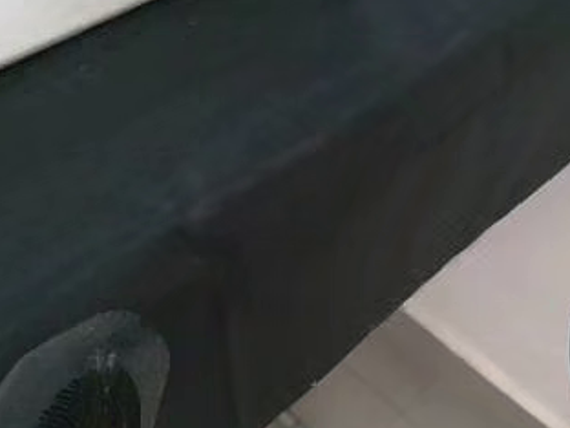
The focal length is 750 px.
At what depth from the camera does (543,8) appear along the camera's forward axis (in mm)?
291

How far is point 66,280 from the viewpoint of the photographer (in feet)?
0.599

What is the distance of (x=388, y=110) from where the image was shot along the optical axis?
0.792 feet

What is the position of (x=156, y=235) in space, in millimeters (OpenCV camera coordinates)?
(-33, 6, 194)

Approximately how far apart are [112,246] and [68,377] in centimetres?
11.4

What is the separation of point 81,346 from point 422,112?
0.613 ft

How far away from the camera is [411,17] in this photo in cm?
26.7

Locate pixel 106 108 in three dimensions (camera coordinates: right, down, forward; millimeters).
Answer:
(-52, -31, 223)

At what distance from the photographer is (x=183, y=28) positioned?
0.827 ft

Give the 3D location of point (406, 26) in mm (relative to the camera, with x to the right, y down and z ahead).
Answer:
(43, -66, 263)

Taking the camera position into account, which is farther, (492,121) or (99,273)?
(492,121)

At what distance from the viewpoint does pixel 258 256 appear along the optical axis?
217 mm

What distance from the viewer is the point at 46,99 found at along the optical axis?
225 millimetres

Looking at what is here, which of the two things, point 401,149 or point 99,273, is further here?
point 401,149

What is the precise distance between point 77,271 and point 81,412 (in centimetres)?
11.3

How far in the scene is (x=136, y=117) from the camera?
22.1 centimetres

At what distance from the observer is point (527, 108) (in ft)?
0.989

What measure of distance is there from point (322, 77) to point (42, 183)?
0.093 m

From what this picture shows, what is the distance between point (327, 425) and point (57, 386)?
854 mm

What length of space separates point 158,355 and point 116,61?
6.29 inches

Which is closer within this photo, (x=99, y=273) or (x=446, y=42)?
(x=99, y=273)
